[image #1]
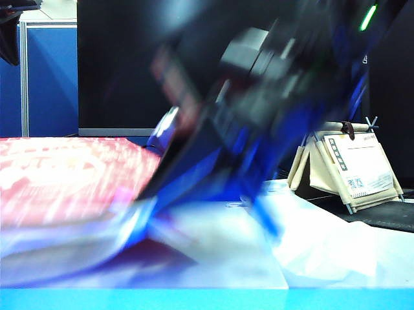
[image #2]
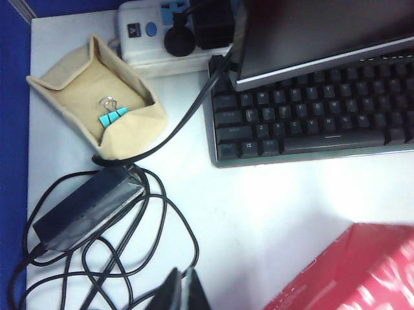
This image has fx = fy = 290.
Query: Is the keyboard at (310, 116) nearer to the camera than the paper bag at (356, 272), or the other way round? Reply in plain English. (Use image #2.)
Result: the paper bag
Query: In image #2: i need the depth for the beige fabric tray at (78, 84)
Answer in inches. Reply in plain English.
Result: Roughly 14.4 in from the viewpoint.
